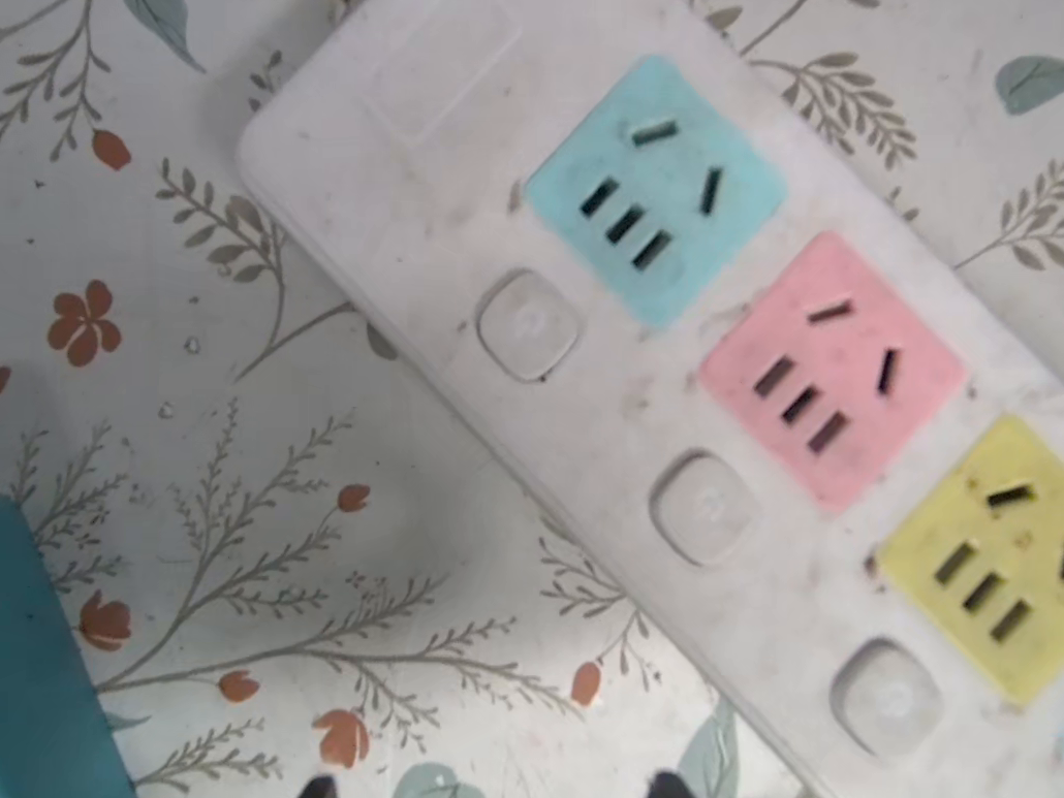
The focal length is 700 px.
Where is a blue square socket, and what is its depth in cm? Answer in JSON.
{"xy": [658, 193], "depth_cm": 12.1}
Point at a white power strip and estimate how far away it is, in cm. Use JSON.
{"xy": [1037, 688], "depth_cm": 11.6}
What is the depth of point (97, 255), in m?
0.153
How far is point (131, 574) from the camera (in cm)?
15.0
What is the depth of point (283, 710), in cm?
14.7
